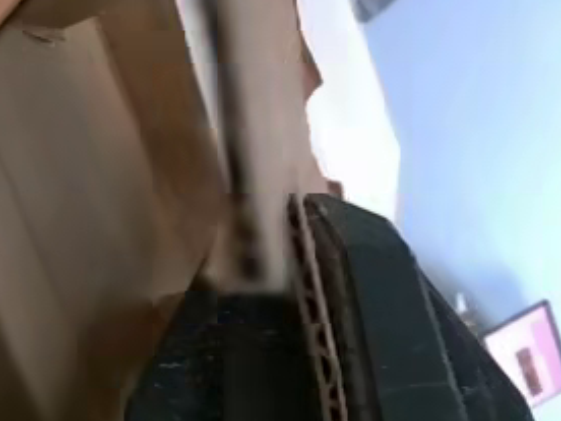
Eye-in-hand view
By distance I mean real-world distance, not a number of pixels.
direct distance the spot at (5, 198)–the spot at (291, 308) - 0.066 m.
direct distance the spot at (53, 74)–the spot at (462, 356) - 0.099 m.
direct distance the spot at (61, 114)–the spot at (397, 328) - 0.091 m.
distant one of the spot at (291, 308), the spot at (61, 114) - The spot at (61, 114).
